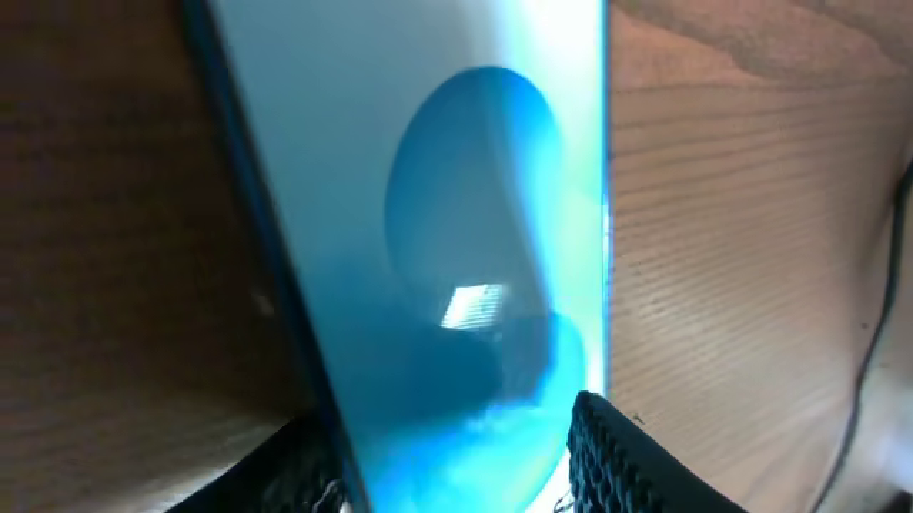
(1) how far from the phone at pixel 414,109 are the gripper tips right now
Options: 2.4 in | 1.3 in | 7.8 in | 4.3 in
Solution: 2.4 in
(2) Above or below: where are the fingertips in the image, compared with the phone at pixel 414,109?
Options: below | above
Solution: below
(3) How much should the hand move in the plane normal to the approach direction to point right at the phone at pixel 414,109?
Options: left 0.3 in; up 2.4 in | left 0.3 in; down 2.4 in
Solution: left 0.3 in; up 2.4 in
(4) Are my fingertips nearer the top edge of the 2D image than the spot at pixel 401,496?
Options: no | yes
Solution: yes
